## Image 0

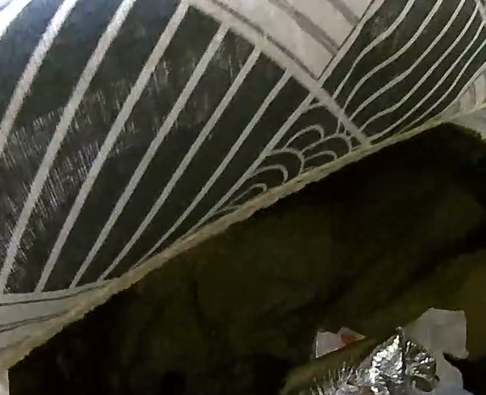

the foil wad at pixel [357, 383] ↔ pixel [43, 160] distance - 18 centimetres
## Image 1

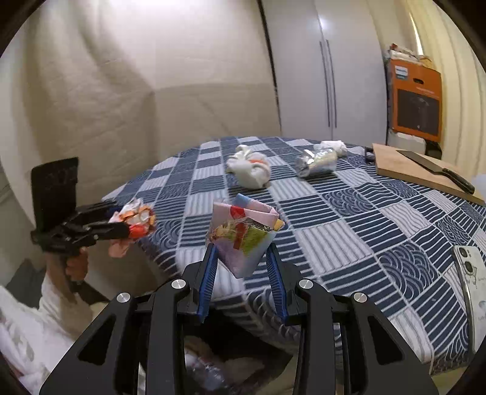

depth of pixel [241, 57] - 85 centimetres
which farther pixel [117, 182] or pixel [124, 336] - pixel [117, 182]
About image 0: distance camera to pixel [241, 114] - 10 centimetres
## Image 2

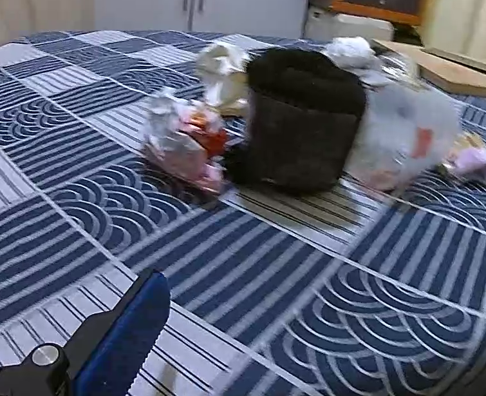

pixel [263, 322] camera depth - 15 centimetres
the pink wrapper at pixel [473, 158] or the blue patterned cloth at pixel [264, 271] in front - the blue patterned cloth
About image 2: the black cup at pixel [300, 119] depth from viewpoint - 19 centimetres
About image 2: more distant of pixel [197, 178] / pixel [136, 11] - pixel [136, 11]
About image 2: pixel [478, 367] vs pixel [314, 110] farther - pixel [314, 110]
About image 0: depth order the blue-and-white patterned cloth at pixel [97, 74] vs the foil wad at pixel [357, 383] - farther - the foil wad
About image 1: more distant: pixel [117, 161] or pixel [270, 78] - pixel [270, 78]
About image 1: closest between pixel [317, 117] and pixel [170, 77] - pixel [170, 77]
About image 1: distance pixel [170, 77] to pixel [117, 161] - 35 centimetres
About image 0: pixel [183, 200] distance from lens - 10 centimetres
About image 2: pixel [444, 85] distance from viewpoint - 48 centimetres
